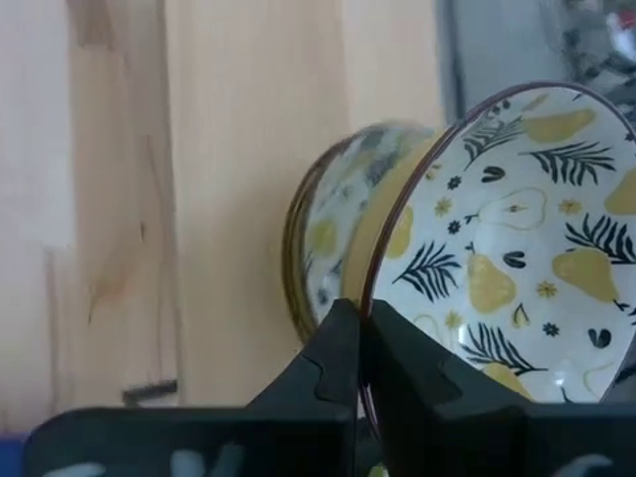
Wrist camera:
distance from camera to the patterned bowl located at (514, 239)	16.5 cm.
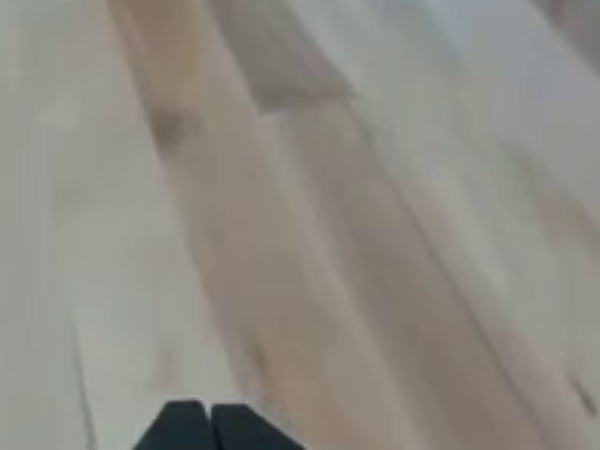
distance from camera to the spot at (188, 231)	34.5 cm.
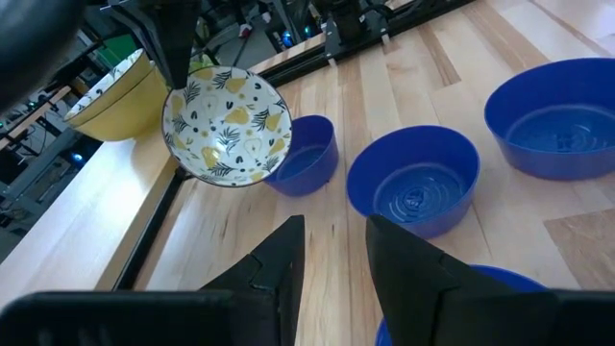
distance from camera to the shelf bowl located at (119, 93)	32.0 cm.
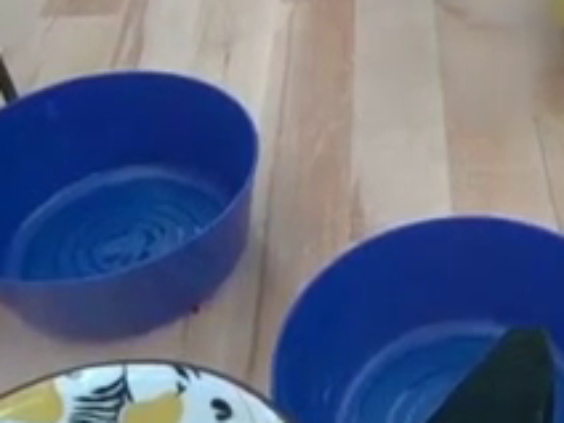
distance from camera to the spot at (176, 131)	41.0 cm.
